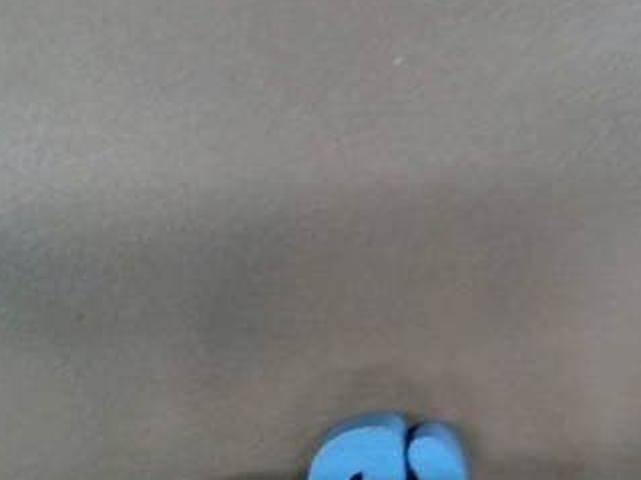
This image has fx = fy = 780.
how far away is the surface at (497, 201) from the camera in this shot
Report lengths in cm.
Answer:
approximately 15 centimeters
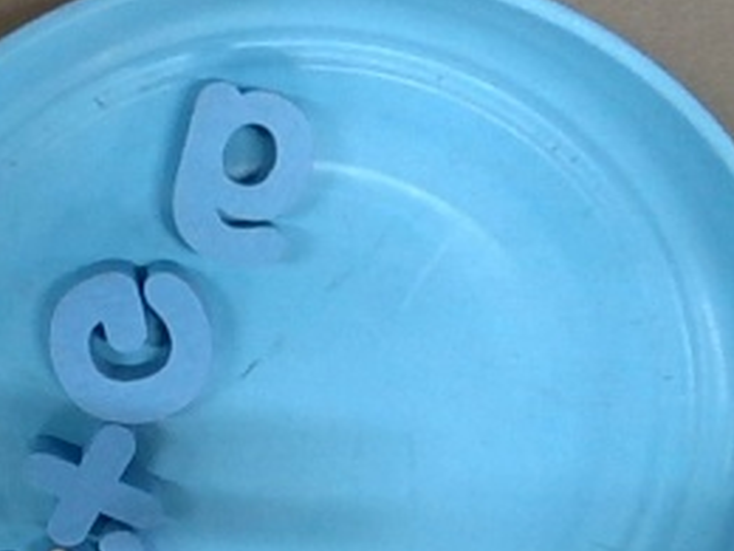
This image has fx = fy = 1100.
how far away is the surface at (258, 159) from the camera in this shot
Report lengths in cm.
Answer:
approximately 20 centimeters
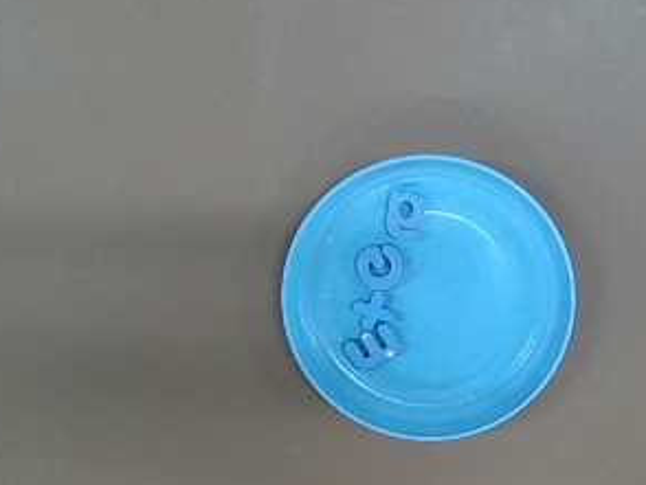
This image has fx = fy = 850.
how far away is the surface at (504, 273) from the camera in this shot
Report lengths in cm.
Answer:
approximately 58 centimeters
